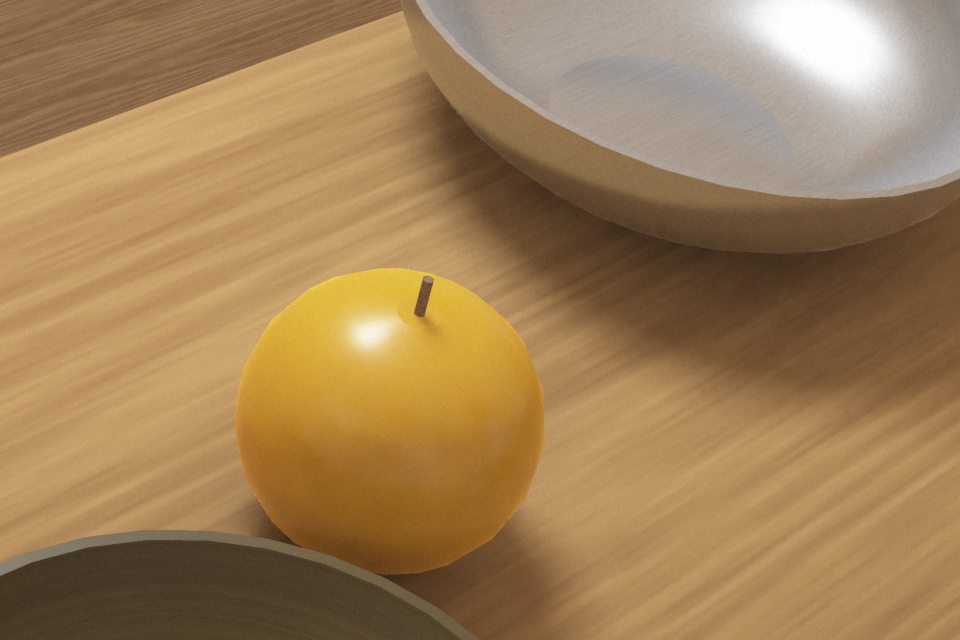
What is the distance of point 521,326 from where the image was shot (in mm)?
627

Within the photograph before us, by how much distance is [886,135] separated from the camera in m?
0.72

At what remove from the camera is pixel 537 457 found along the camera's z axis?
20.78 inches

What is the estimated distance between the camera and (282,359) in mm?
513

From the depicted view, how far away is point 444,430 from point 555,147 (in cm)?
13.5

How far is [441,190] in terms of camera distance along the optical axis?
667 mm

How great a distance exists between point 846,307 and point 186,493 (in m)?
0.22

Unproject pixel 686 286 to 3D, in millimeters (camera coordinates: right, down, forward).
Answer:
(59, -10, 657)

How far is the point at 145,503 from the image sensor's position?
1.787ft

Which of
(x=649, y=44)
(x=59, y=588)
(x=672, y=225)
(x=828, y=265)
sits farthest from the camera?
(x=649, y=44)

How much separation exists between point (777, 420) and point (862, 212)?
0.06 metres

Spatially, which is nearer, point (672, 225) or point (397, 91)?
point (672, 225)

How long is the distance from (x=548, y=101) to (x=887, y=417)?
0.497ft

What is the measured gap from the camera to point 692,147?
2.315 ft

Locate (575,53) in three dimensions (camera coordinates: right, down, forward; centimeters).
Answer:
(3.1, -8.5, 73.1)

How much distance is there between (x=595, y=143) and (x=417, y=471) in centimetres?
13.9

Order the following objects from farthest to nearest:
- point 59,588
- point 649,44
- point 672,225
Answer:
1. point 649,44
2. point 672,225
3. point 59,588

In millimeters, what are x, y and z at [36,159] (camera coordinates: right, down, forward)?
(-123, -45, 636)

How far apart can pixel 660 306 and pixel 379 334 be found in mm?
157

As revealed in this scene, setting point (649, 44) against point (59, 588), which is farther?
point (649, 44)

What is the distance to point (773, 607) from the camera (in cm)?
56.5

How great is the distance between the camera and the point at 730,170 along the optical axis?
0.70 meters
